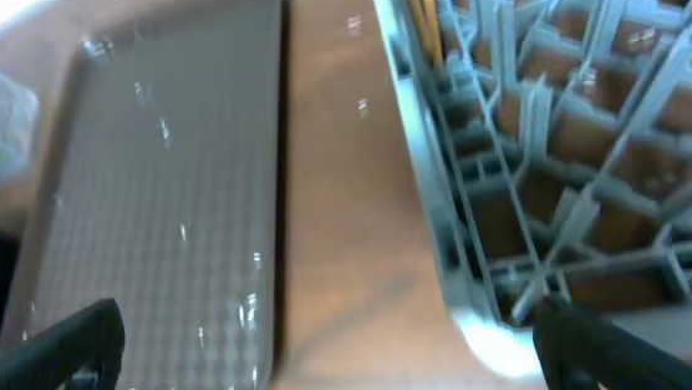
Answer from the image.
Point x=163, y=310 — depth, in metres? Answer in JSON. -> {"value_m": 0.326}
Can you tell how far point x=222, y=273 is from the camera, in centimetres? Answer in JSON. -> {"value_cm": 31.6}
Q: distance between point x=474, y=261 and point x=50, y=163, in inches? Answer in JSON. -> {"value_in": 18.6}
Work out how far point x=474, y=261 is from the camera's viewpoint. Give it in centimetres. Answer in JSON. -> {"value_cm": 23.3}
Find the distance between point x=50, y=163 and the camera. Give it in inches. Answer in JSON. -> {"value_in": 17.6}
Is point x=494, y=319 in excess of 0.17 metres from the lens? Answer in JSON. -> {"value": true}
